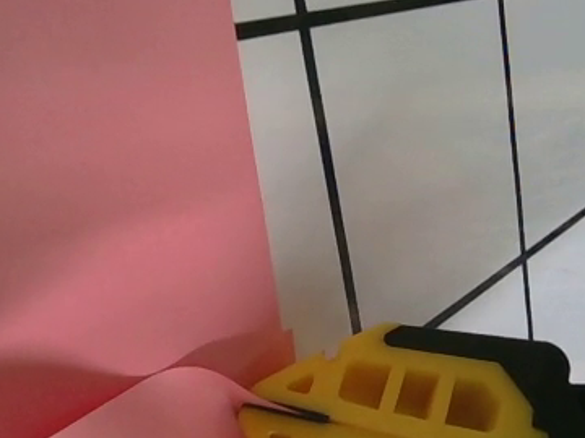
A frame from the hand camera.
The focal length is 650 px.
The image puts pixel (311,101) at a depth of 6.5 in.
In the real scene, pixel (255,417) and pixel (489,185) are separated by 5.1 in, point to point.
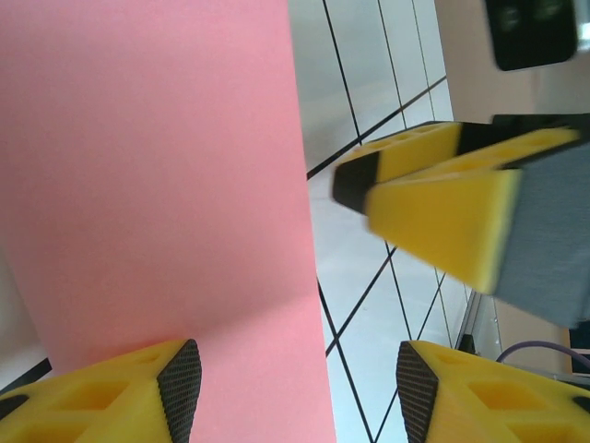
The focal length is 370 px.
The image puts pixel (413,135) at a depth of 6.3 in.
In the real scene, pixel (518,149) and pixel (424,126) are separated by 2.7 in, point to point.
